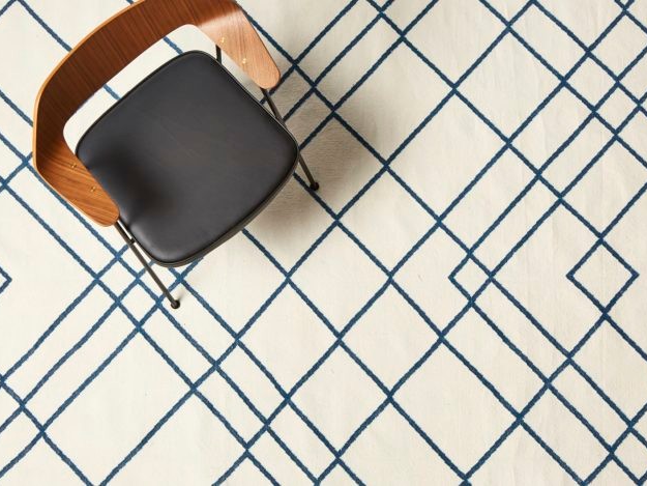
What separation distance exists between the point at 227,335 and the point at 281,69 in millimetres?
651

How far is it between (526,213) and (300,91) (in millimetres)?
609

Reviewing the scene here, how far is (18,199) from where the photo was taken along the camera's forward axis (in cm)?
180

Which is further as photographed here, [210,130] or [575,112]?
[575,112]

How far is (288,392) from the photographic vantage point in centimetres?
172

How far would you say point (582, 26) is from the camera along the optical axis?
1.84 m

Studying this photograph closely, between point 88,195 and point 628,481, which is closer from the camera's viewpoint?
point 88,195

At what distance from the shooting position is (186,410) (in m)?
1.72

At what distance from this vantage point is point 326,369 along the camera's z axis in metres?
1.73

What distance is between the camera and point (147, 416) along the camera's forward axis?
5.63ft

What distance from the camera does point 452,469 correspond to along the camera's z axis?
170 centimetres

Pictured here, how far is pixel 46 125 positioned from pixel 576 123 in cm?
119

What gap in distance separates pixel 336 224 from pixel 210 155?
409 millimetres

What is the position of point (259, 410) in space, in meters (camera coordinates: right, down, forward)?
(-0.15, 0.38, 1.71)

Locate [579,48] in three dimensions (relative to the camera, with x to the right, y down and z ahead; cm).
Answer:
(62, -47, 184)

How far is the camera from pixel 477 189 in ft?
5.86

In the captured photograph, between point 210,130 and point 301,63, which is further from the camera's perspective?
point 301,63

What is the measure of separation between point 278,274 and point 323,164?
283mm

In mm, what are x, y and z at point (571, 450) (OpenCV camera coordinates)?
(554, 462, 1700)

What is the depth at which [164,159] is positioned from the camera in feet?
4.88

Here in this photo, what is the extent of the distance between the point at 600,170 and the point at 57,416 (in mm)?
1385
